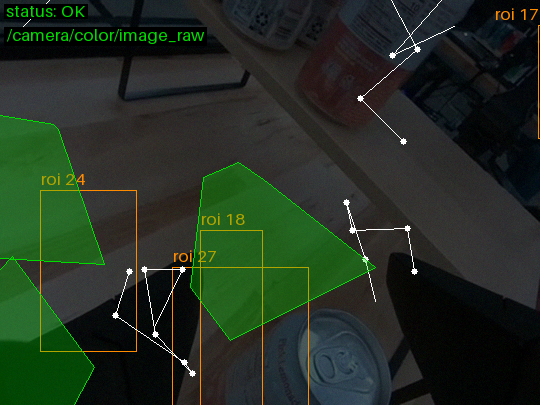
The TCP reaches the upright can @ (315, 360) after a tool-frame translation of 14 millimeters right, 68 millimeters down and 34 millimeters forward.
